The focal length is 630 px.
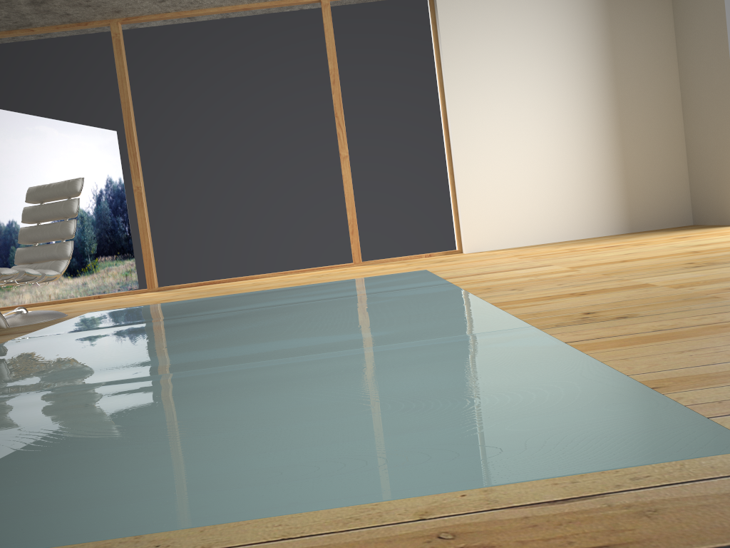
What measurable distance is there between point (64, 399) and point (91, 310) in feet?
9.86

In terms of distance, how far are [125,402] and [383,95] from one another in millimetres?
4535

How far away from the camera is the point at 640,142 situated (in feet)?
18.7

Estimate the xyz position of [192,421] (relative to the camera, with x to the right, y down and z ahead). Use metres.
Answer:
(-0.39, 0.38, 1.43)

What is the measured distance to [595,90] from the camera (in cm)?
567

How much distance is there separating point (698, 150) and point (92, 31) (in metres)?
5.46

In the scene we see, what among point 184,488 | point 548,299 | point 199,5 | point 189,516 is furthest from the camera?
point 199,5

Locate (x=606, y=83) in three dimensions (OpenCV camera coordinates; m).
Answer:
(2.17, -1.53, 5.67)

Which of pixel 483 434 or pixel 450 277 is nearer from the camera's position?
pixel 483 434

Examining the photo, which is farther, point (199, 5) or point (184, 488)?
point (199, 5)

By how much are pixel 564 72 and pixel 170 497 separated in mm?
5479

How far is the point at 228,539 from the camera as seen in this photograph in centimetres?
85

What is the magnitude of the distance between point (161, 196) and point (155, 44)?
1353mm

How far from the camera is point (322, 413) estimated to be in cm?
137

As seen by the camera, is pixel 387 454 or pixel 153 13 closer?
pixel 387 454

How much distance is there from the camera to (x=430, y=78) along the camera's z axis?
5.75 m

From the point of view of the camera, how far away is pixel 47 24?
5.54 metres

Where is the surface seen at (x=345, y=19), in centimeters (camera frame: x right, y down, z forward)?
(-18, -212, 570)

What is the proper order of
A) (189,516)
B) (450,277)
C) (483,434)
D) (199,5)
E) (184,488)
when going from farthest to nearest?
(199,5) > (450,277) > (483,434) > (184,488) > (189,516)

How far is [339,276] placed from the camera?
4.92m

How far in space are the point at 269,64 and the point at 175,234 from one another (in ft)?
5.75

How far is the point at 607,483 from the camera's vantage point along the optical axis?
876 mm

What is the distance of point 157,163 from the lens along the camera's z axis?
5.70 m
